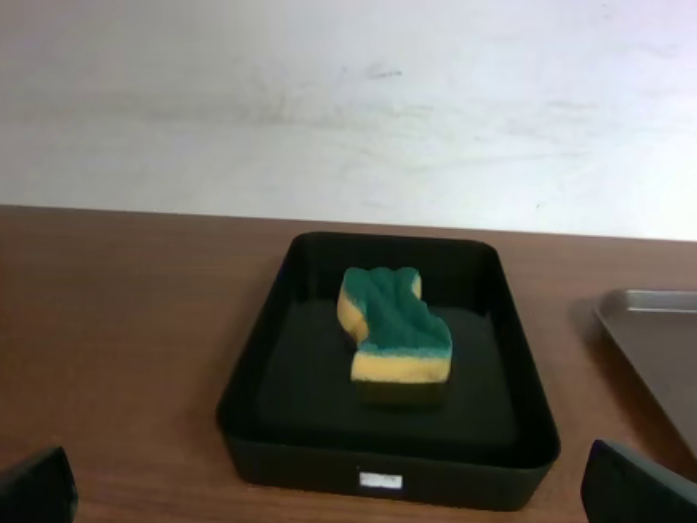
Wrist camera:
- What width must the gripper clear to close on the sponge, in cm? Answer in JSON.
- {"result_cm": 8.3}
- i need the depth for the sponge
I need it in cm. Answer in JSON.
- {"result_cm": 37.1}
